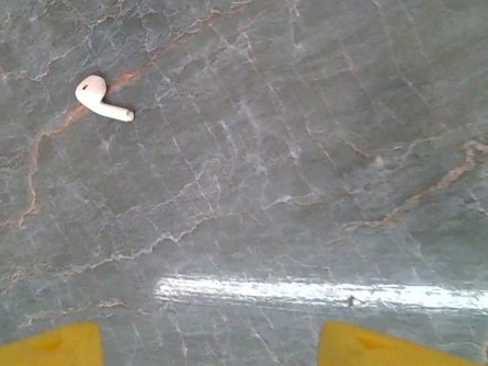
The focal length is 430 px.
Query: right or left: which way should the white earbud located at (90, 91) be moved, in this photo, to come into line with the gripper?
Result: right
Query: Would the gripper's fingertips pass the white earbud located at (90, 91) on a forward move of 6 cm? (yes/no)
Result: no
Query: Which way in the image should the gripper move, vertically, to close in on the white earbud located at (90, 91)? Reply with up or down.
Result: up
